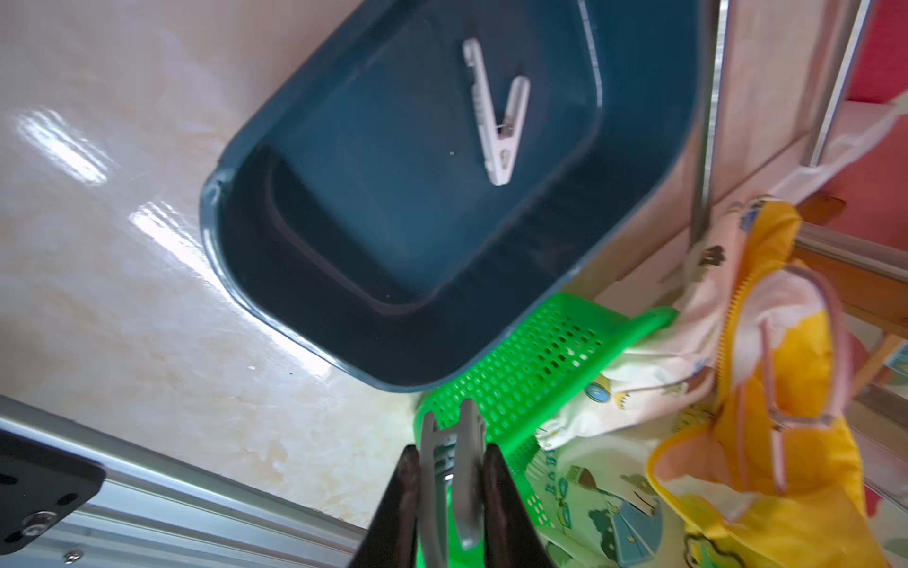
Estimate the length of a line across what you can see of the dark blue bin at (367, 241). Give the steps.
Actual span ≈ 16.8 cm
Opposite edges: (339, 28), (583, 262)
Apparent span = √((583 − 339)² + (262 − 28)²) = 338 px
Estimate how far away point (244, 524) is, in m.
0.28
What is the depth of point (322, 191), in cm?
18.1
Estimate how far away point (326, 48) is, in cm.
10.0
